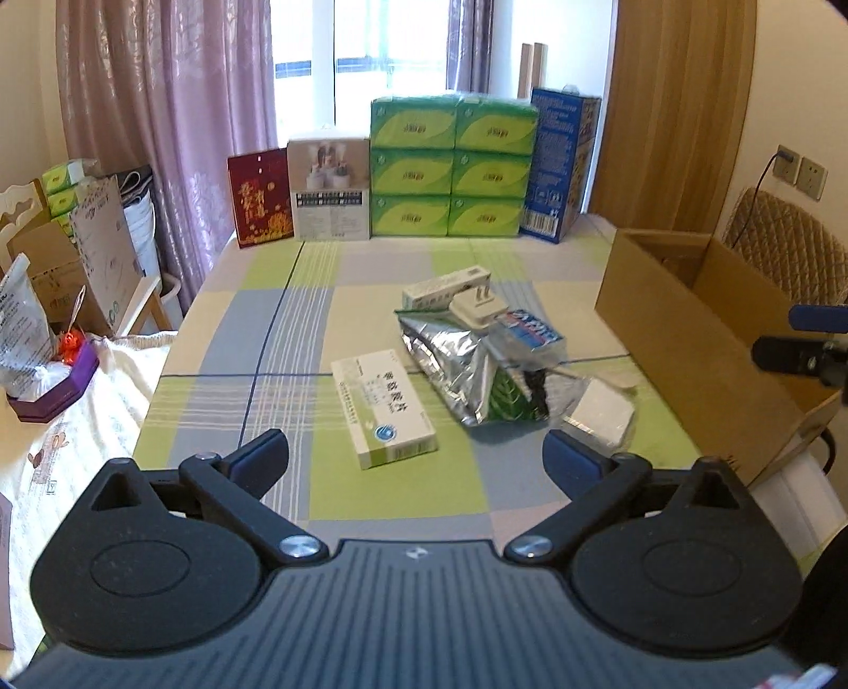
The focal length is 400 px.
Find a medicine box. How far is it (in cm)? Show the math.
Location: (385, 411)
Edge pixels: (345, 417), (417, 395)
Apparent size = √((417 − 345)² + (417 − 395)²) = 75 px
Actual size ≈ 7.0 cm
Depth = focal length × actual size ÷ apparent size = 400 × 7.0 ÷ 75 = 37.3 cm
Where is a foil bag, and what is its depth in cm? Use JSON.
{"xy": [451, 366], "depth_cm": 39.5}
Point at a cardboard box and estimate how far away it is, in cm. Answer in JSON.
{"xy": [705, 339], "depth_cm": 32.1}
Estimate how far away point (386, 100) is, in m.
0.506
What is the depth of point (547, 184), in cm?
62.7
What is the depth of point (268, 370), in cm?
41.5
